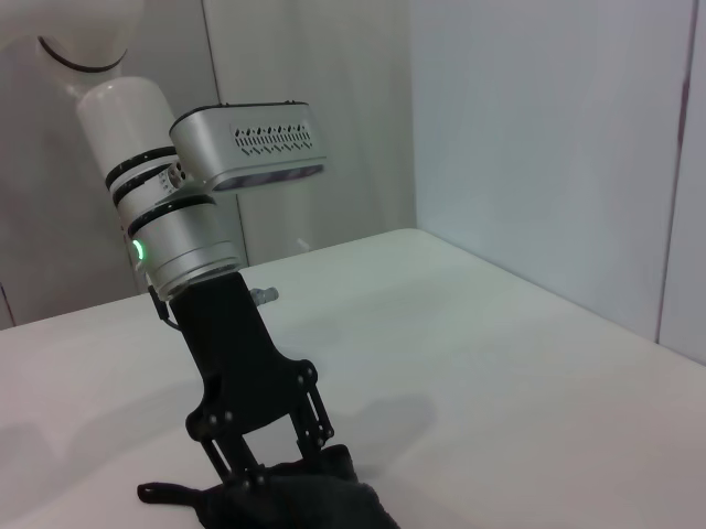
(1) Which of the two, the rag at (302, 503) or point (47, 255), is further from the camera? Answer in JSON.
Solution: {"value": "point (47, 255)"}
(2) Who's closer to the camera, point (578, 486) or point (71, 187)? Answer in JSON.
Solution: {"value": "point (578, 486)"}
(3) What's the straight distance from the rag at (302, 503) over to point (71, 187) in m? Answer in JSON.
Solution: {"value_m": 1.600}
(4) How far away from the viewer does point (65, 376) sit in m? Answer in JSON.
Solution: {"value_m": 0.605}
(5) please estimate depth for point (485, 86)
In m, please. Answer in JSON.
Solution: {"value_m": 0.703}
